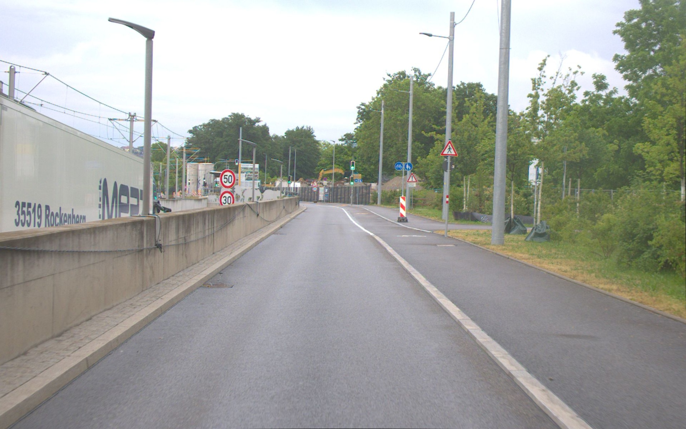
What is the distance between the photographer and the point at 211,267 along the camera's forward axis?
21724mm

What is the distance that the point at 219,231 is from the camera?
2546cm

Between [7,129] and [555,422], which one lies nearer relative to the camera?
[555,422]

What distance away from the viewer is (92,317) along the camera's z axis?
12.5 metres

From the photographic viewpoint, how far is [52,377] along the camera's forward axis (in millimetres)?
9119

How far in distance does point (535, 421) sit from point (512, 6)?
26.6 meters

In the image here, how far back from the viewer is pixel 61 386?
8.91 meters

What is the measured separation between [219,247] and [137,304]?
10898mm

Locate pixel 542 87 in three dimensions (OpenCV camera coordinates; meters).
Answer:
(6.21, -3.76, 37.63)

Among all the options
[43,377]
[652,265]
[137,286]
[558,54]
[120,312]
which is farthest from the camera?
[558,54]

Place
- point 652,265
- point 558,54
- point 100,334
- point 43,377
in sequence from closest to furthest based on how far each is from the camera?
point 43,377, point 100,334, point 652,265, point 558,54

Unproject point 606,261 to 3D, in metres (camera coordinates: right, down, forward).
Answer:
(5.72, 1.09, 26.36)

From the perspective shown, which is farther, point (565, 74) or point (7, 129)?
point (565, 74)

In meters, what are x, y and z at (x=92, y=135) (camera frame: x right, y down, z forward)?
(-4.19, -1.25, 20.69)

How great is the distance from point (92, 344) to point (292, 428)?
365 cm

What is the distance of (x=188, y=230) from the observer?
20.0 meters

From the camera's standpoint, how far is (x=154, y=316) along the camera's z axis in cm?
1354

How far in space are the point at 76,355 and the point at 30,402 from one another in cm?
229

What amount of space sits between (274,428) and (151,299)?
7.77m

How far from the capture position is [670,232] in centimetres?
2259

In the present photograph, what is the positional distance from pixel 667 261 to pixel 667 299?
714cm

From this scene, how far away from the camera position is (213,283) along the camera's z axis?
19.6m

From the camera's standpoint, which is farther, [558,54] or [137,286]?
[558,54]
